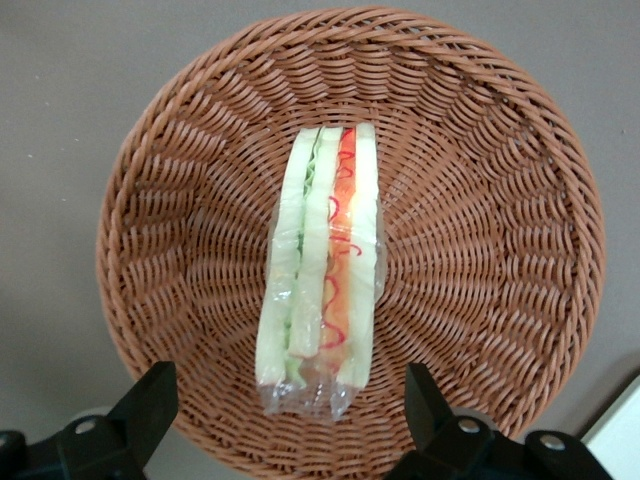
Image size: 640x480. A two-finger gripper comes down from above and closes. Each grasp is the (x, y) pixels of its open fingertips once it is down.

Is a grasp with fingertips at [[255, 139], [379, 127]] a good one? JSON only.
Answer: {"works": false, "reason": "off_balance"}

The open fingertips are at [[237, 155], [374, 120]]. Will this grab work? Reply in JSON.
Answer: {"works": false, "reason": "off_balance"}

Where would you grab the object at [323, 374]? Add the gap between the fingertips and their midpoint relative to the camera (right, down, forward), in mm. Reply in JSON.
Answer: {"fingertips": [[249, 293], [401, 282]], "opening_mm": 72, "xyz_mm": [1, 20, 182]}

